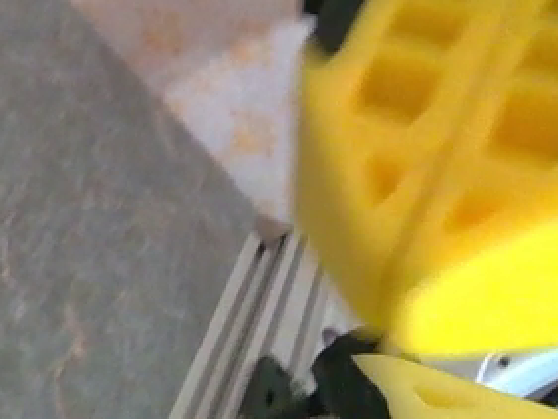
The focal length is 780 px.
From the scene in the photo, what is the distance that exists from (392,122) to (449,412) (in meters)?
0.042

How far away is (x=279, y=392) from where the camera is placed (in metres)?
0.621

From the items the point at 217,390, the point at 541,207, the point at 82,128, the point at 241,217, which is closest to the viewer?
the point at 541,207

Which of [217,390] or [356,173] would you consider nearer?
[356,173]

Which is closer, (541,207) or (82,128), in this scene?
(541,207)

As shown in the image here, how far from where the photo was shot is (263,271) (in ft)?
2.416

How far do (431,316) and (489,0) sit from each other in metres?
0.047

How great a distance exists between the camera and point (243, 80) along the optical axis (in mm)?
784

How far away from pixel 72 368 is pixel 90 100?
0.272 m

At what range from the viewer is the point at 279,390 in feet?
2.043

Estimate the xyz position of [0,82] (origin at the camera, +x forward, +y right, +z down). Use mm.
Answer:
(574, -214, -97)

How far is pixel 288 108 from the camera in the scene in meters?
0.789

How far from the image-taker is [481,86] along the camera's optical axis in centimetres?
11.2

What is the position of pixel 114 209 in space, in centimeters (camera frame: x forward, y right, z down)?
(60.1, -12.8, 0.0)

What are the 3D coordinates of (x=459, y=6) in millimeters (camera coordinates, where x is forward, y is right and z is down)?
(118, 26, -30)

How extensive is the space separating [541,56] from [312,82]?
0.104 ft

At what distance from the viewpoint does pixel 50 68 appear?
643 mm

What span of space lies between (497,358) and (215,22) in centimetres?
43.8

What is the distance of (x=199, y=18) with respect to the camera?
2.510 ft

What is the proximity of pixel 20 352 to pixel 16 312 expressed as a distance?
2.6 cm

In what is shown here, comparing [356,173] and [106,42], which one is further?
[106,42]

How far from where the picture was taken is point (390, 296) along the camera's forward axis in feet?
0.333

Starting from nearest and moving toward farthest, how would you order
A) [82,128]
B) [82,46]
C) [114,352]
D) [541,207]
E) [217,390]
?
[541,207], [114,352], [217,390], [82,128], [82,46]
